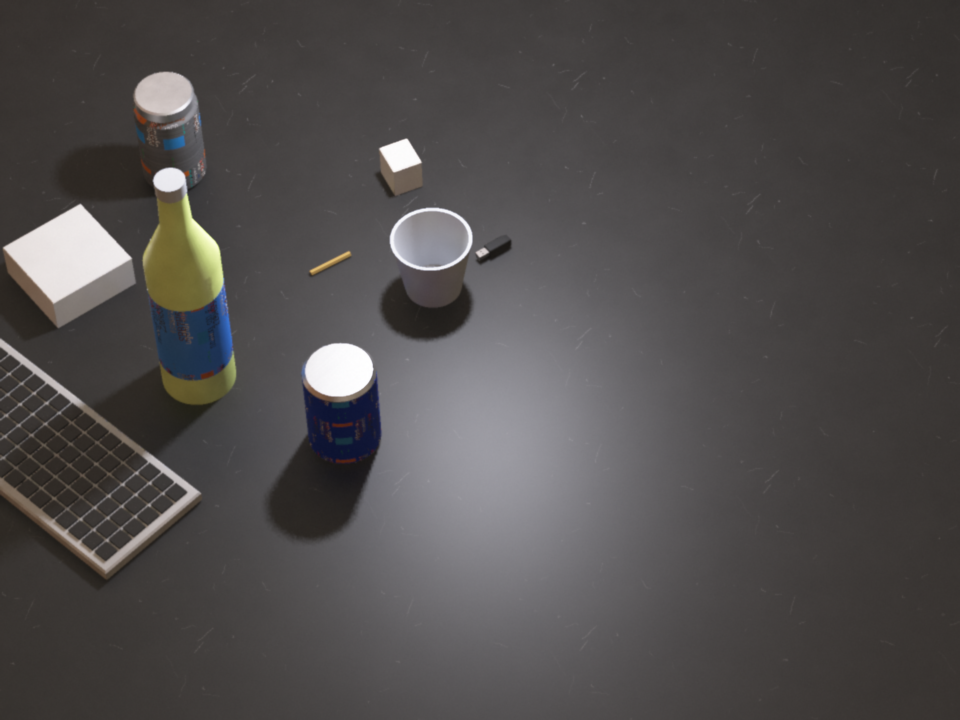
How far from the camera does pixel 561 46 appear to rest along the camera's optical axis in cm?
337.7

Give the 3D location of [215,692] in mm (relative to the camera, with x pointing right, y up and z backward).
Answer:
(-251, -316, -2852)

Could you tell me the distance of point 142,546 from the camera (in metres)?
2.952

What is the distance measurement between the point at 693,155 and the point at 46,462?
787 mm

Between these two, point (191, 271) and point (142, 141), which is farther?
point (142, 141)

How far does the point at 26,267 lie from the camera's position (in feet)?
10.285

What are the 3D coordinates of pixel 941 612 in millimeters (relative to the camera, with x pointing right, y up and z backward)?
(445, -243, -2891)

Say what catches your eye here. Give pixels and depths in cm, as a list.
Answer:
- block (401, 167): 321.3 cm
- bottle (187, 300): 294.0 cm

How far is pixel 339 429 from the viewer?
296.8 centimetres

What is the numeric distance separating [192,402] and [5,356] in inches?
8.01

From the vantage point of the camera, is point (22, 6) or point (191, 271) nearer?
point (191, 271)

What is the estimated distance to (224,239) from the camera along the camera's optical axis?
10.526ft

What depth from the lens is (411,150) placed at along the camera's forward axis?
10.592 ft

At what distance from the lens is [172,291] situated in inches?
115.34

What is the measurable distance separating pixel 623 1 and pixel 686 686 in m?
0.920

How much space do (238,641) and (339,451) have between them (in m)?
0.229

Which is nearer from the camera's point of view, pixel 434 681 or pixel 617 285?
pixel 434 681

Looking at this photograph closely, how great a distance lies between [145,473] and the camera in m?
2.995
